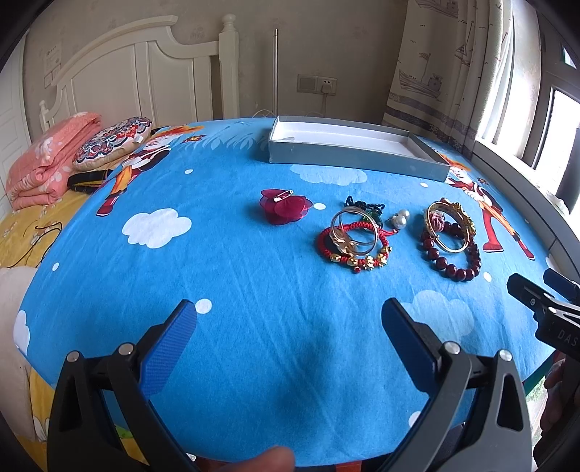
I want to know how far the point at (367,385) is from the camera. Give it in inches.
4.2 inches
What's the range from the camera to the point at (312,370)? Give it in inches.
4.6 inches
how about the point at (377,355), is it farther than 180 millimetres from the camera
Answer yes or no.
no
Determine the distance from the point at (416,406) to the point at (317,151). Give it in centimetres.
29.2 centimetres
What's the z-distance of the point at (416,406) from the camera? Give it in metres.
0.092 metres
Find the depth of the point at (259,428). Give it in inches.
3.5 inches
